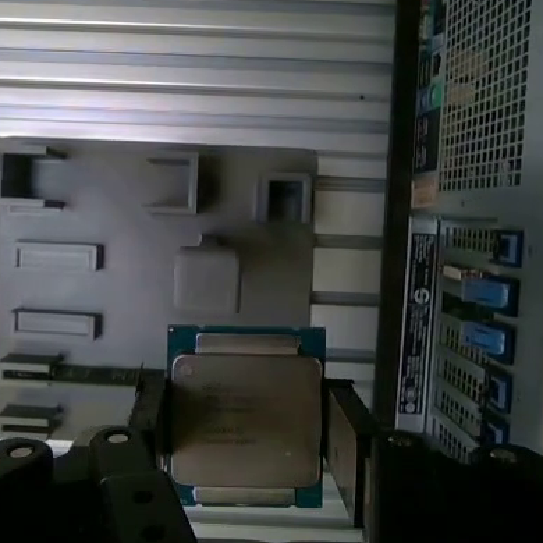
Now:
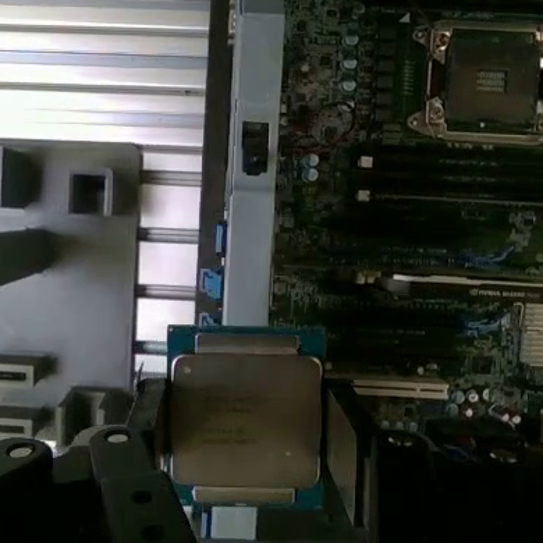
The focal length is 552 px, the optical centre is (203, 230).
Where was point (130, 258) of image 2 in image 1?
[307, 265]
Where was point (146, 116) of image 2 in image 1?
[318, 121]
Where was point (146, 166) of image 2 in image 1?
[321, 172]
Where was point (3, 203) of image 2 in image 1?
[197, 211]
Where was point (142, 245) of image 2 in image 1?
[316, 252]
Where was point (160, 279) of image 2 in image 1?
[335, 285]
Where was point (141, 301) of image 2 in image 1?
[314, 308]
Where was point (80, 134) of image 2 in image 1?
[255, 139]
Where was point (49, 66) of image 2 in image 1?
[224, 70]
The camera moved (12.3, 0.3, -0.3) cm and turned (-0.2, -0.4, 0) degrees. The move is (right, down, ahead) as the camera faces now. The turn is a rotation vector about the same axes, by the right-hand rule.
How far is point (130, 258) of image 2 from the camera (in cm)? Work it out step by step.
Match in image 1: (307, 265)
Lens distortion: small
Corrected for the turn = (307, 265) rotated by (0.2, 0.4, 0) degrees = (311, 263)
Shift in x = 311 - 130 = 181 px
Pixels from centre = 311 - 203 = 108 px
Depth = (focal length * move right - pixels from centre * move ahead) / shift = (552 * 12.3 - 108 * (-0.3)) / 181 = (6789.6 - (-32.4)) / 181 = 6822 / 181 = 37.7 cm
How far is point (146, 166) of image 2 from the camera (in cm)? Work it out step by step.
Match in image 1: (321, 172)
Lens distortion: small
Corrected for the turn = (321, 172) rotated by (0.2, 0.4, 0) degrees = (325, 170)
Shift in x = 325 - 146 = 179 px
Pixels from centre = 325 - 203 = 122 px
Depth = (focal length * move right - pixels from centre * move ahead) / shift = (552 * 12.3 - 122 * (-0.3)) / 179 = (6789.6 - (-36.6)) / 179 = 6826.2 / 179 = 38.1 cm
